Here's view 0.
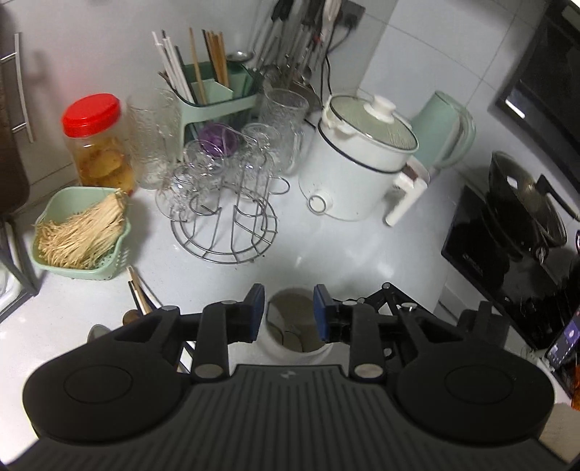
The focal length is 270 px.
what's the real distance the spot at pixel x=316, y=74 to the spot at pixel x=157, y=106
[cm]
Approx. 55.5 cm
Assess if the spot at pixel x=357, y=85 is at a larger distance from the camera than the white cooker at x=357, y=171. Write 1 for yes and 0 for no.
1
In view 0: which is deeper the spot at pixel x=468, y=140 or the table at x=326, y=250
The spot at pixel x=468, y=140
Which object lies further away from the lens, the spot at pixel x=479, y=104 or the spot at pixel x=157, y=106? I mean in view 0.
The spot at pixel x=479, y=104
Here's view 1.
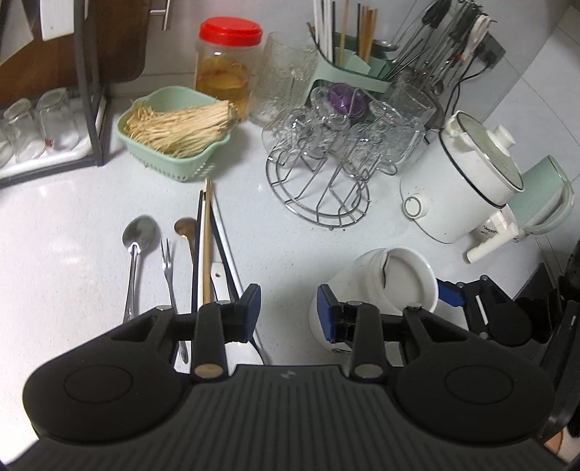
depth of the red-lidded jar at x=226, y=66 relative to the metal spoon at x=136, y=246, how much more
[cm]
Approx. 6.3 cm
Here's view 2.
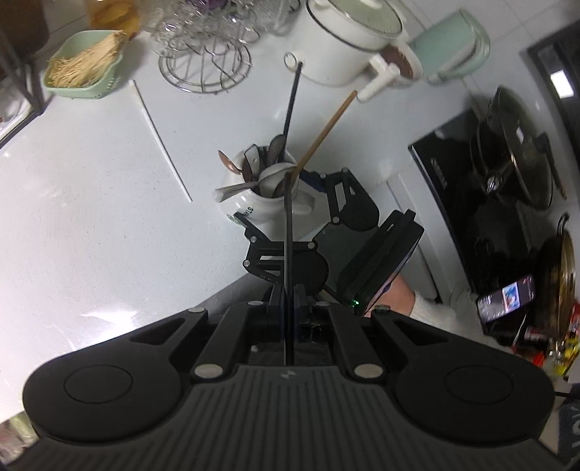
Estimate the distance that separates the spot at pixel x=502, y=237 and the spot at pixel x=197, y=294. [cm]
Approx. 83.2 cm
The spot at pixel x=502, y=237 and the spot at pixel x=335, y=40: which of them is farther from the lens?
The spot at pixel x=502, y=237
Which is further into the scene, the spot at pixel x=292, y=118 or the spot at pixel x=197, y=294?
The spot at pixel x=292, y=118
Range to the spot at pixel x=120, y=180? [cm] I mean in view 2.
Approx. 34.7 cm
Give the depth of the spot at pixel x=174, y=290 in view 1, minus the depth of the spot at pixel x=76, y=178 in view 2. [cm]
-5.5 cm
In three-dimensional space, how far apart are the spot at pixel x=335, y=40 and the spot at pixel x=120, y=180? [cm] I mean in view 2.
Approx. 40.4 cm
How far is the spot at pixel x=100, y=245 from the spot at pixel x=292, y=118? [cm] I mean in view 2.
Approx. 38.1 cm
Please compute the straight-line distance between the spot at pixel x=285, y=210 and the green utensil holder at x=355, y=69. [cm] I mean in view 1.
Approx. 27.3 cm
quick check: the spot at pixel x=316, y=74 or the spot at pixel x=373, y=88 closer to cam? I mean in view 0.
The spot at pixel x=316, y=74
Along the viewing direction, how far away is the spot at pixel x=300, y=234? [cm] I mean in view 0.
Approx. 46.0 cm
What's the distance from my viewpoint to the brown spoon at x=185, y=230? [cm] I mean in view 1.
Approx. 30.1 cm
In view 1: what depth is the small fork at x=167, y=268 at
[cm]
Approx. 27.3 cm
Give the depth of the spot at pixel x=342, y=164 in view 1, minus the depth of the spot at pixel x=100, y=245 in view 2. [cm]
9.7 cm
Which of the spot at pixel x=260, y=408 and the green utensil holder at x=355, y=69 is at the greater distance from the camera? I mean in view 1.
The green utensil holder at x=355, y=69
